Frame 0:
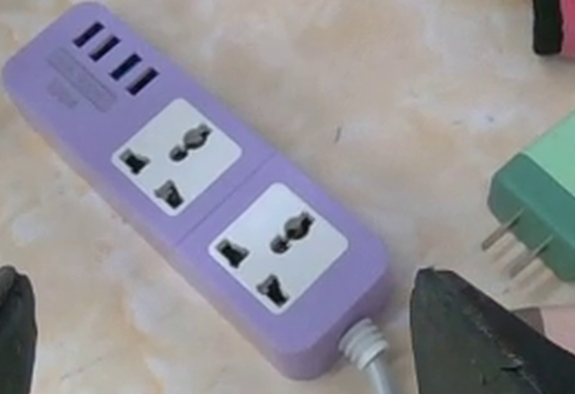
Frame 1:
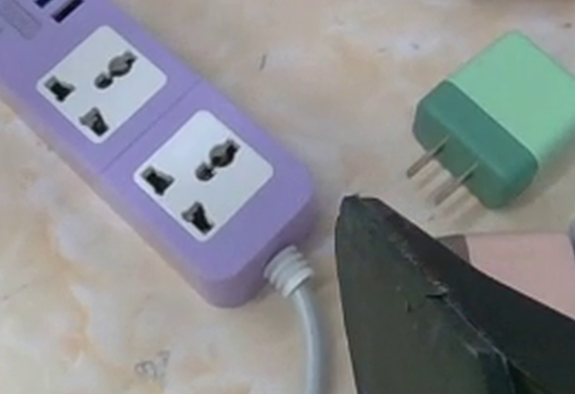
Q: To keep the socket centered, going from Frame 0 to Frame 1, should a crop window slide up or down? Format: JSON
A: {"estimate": "up"}
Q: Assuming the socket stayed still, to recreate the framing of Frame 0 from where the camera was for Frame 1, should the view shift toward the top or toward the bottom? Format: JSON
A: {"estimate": "toward the top"}
